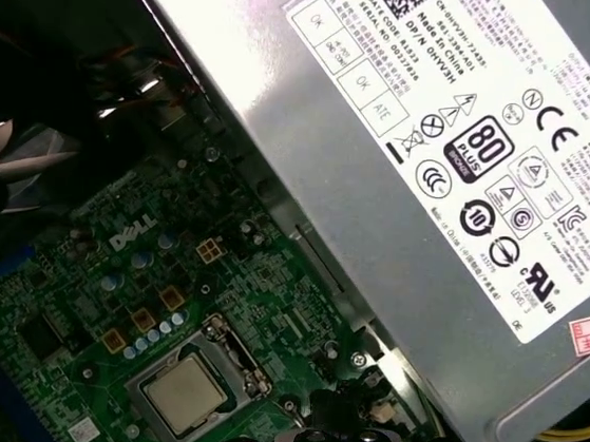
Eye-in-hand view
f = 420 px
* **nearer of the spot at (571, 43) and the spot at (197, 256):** spot at (571, 43)
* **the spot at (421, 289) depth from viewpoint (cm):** 7.8
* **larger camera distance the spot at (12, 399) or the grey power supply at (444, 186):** spot at (12, 399)
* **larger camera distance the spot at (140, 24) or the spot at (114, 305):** spot at (114, 305)
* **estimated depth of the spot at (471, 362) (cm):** 7.7
